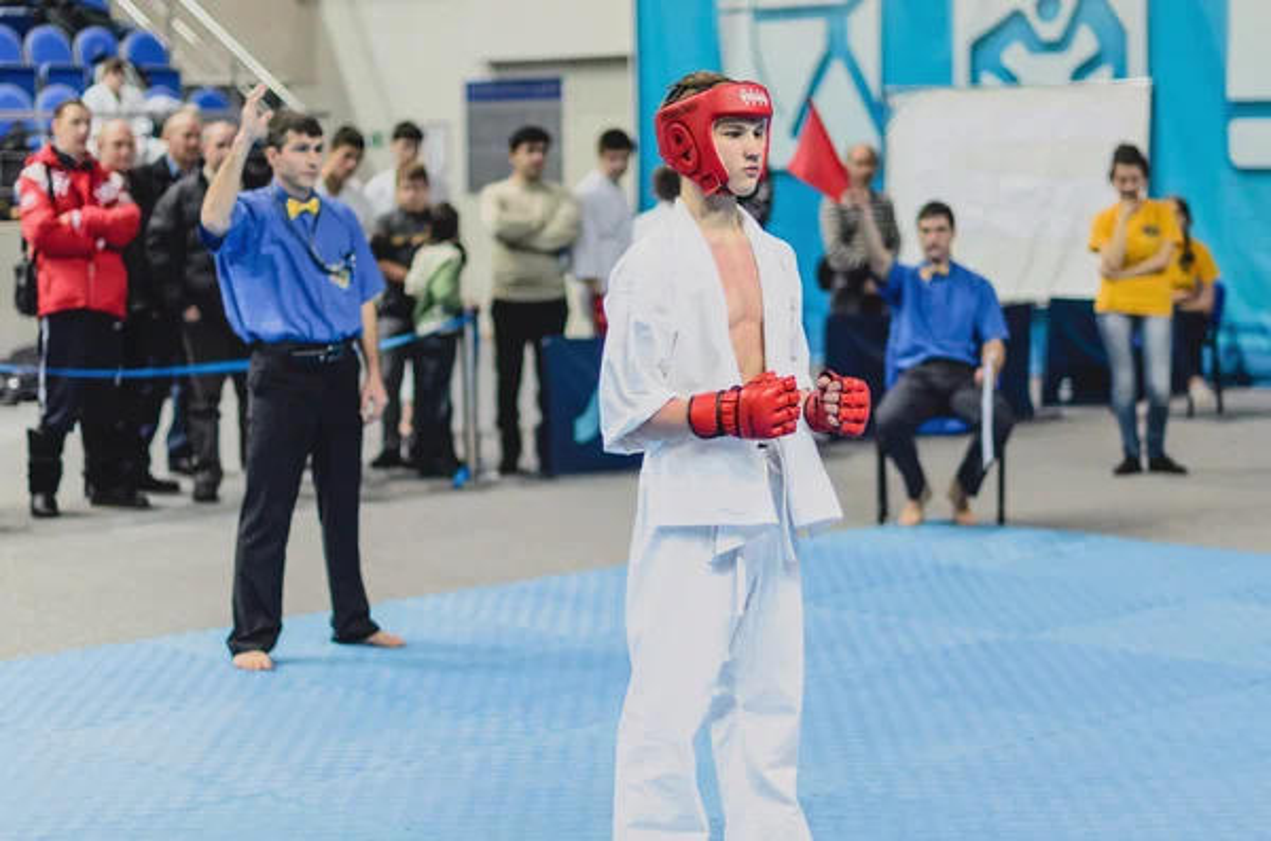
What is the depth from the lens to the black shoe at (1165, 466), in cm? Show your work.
Edge pixels: (1148, 464), (1186, 468)
Actual span parallel to the image plane ~ 21.5 cm
Apparent span = sqrt((1186 - 1148)**2 + (468 - 464)**2) = 38 px
Focal length ~ 1950 px
Depth = focal length * actual span / apparent span = 1950 * 21.5 / 38 = 1103.3 cm
